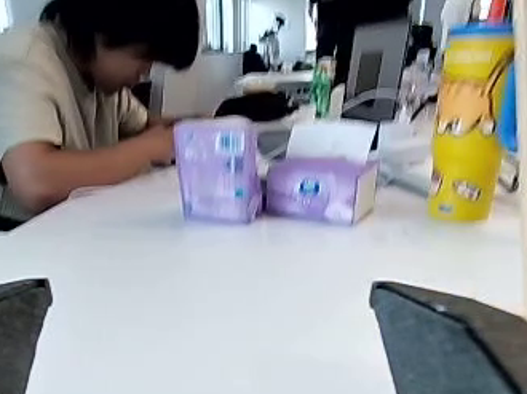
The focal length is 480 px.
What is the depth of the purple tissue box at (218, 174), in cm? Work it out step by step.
Real size ≈ 12.3 cm
Opposite edges: (214, 120), (223, 220)
Size in pixels = √((223 - 214)² + (220 - 120)²) = 100 px
Depth = focal length × real size / size in pixels = 480 × 12.3 / 100 = 59.0 cm
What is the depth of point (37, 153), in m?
0.758
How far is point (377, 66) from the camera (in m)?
1.018
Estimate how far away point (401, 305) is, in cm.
8.6
